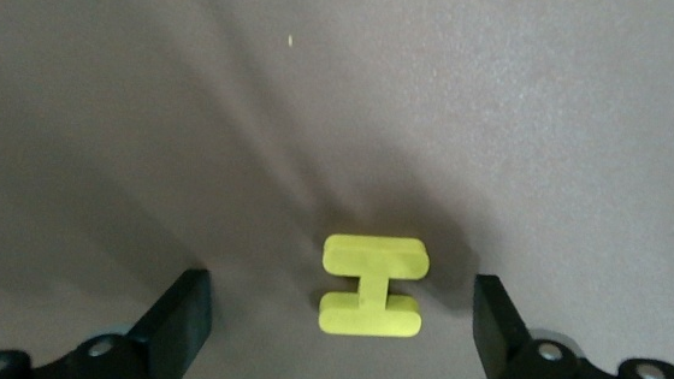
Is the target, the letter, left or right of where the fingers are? right
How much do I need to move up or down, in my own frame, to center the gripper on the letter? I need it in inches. up: 0.7 inches
